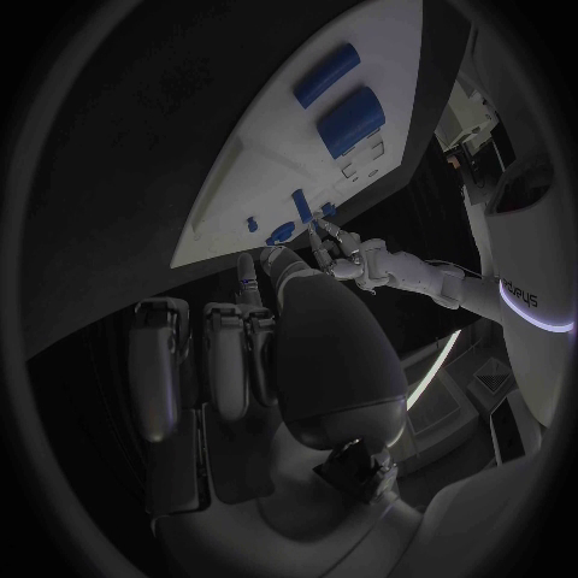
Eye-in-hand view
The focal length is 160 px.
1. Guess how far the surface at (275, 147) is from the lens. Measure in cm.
13.3 cm
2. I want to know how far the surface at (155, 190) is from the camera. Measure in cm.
10.6 cm
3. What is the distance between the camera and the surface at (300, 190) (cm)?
20.7 cm
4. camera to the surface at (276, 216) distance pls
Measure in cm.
26.1 cm
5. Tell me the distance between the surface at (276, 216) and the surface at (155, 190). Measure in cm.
18.6 cm
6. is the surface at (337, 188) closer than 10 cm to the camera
No
